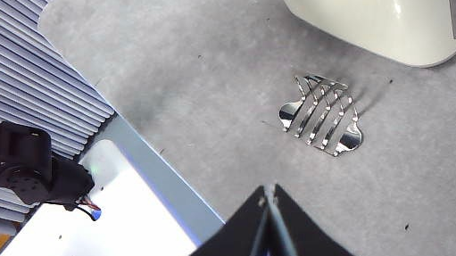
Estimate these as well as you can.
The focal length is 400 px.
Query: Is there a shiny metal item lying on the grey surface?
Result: Yes, a shiny metal item made of wire loops is on the grey surface.
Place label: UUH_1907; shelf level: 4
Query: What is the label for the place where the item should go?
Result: UUH_1907
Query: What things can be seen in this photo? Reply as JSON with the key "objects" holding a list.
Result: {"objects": ["metal wire rack", "cream-coloured rounded object", "grey surface", "white panel", "black device with wires", "ridged grey surface", "dark gripper"]}
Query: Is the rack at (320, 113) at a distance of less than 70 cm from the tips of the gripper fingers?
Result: yep
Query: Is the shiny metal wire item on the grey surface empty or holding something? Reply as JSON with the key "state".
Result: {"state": "empty"}
